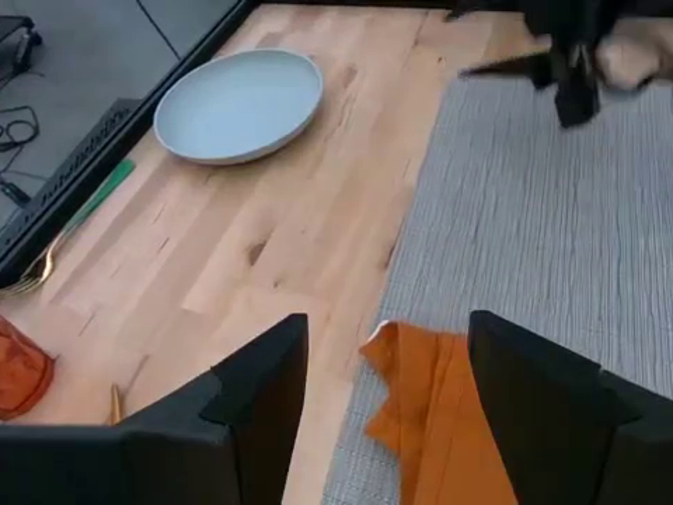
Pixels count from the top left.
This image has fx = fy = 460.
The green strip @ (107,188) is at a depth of 51 cm.
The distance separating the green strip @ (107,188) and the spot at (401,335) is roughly 38 cm.
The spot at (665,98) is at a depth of 44 cm.
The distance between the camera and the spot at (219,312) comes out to 39 cm.
